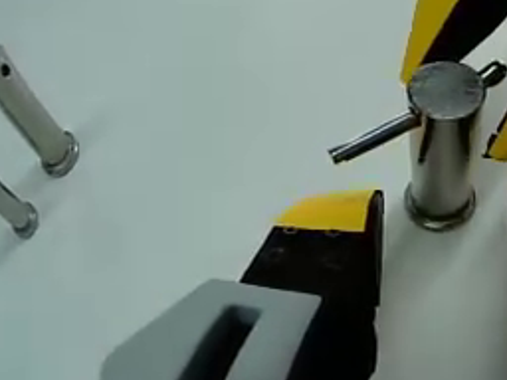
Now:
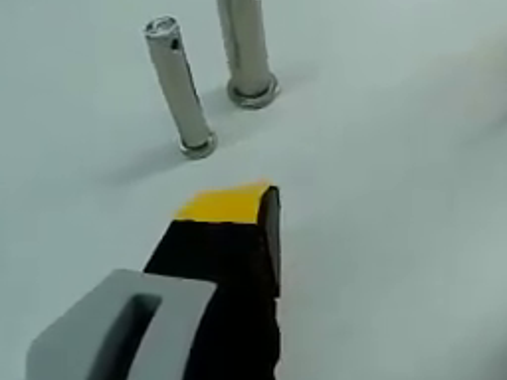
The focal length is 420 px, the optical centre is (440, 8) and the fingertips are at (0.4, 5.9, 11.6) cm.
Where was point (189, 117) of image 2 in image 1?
[3, 203]
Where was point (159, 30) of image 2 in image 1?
out of view
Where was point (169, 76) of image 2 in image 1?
out of view
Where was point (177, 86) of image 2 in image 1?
out of view
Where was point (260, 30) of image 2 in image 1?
[34, 102]
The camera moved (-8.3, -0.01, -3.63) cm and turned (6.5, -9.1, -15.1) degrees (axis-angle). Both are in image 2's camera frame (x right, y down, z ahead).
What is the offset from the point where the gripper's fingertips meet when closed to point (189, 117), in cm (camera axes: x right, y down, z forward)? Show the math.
Same point in image 1: (3, 203)
Lens distortion: too large to triangulate
Estimated depth ≈ 14.2 cm
Right of the camera ≈ -10.0 cm
Down from the camera ≈ 4.3 cm
Offset = (right, down, depth) - fingertips = (-10.0, 4.3, 14.2) - (0.4, 5.9, 11.6) = (-10.4, -1.6, 2.6) cm
If I closed now, would that point be between the fingertips? no
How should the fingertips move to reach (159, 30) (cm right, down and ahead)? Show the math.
Same point in image 1: out of view, so can't triangulate
Estimated depth ≈ 12.1 cm
Right of the camera ≈ -9.7 cm
Down from the camera ≈ 0.8 cm
Offset = (right, down, depth) - fingertips = (-9.7, 0.8, 12.1) - (0.4, 5.9, 11.6) = (-10.1, -5.1, 0.5) cm
If I closed now, would that point be between the fingertips? no
